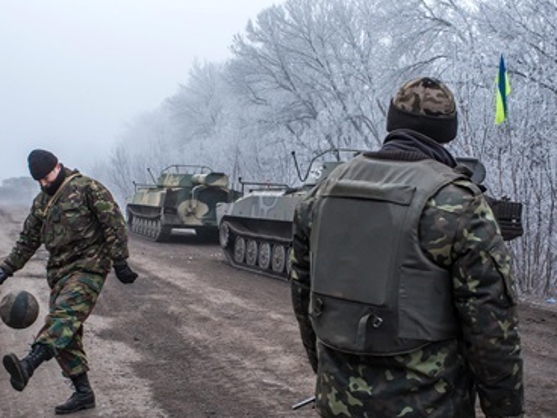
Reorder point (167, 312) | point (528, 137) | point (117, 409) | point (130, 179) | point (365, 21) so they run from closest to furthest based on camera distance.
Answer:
point (117, 409), point (167, 312), point (528, 137), point (365, 21), point (130, 179)

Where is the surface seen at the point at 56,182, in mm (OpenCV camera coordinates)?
(-1402, -168, 4840)

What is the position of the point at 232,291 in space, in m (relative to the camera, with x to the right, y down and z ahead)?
(-0.63, 1.12, 10.44)

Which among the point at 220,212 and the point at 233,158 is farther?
the point at 233,158

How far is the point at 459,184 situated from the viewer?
2076mm

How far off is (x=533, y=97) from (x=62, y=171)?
918 cm

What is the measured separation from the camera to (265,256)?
1301 centimetres

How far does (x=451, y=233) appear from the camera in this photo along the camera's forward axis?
2012 mm

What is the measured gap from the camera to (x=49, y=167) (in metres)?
4.83

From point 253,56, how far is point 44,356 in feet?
76.5

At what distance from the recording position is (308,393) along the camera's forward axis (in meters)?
5.33

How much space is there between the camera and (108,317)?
8.12m

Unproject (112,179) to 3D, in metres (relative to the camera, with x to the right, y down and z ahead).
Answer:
(-9.53, -1.70, 44.14)

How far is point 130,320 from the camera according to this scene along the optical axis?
26.2 feet

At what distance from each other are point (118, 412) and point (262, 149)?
23.1m

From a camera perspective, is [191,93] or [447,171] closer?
[447,171]

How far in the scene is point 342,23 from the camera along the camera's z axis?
2499 centimetres

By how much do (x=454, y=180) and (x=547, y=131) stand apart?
33.3 ft

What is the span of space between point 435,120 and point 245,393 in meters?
3.53

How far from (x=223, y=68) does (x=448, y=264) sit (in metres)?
38.1

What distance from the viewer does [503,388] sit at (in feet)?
6.75

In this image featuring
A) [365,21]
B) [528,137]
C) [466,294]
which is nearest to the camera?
[466,294]

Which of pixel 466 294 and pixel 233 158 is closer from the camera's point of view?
pixel 466 294
